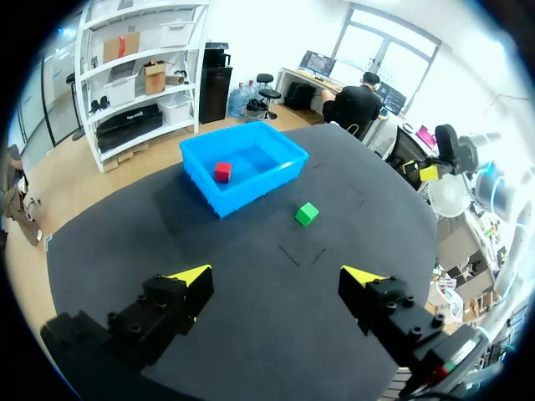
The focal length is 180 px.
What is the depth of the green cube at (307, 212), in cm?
34.3
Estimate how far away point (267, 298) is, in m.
0.235
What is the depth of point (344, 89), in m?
1.471
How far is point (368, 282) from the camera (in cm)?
6.2
